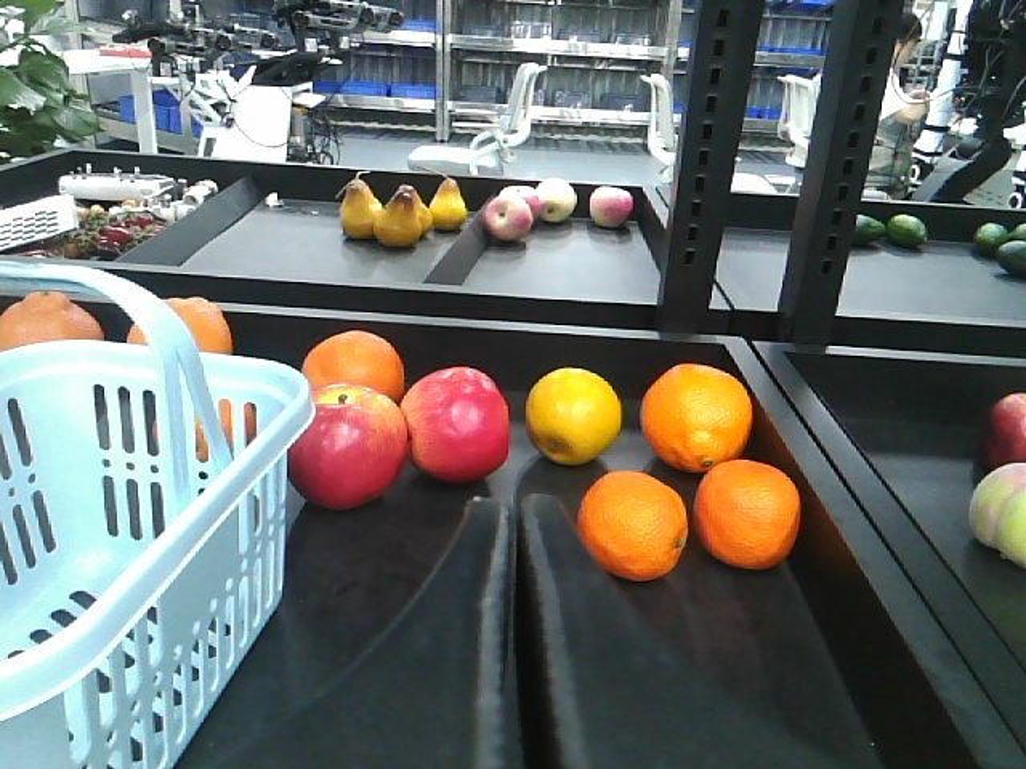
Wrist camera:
Suppose the apple stays put and the lemon is blown toward it. Would the lemon drift to the right in the photo?
A) no
B) yes
A
If x increases rightward in the image, is the image x of the apple minus the image x of the lemon positive or negative?
A) positive
B) negative
B
